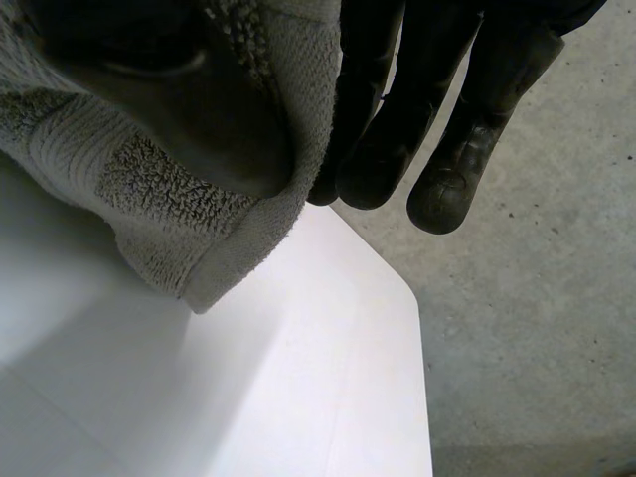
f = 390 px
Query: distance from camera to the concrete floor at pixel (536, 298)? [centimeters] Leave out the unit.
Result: 67.8
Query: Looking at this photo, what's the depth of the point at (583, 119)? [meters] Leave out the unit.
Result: 0.572
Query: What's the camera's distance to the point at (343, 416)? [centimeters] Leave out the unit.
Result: 33.5
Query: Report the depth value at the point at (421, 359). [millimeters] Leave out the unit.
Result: 536
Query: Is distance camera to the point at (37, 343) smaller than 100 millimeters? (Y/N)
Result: N
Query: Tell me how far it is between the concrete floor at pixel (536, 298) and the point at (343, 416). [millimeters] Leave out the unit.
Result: 501
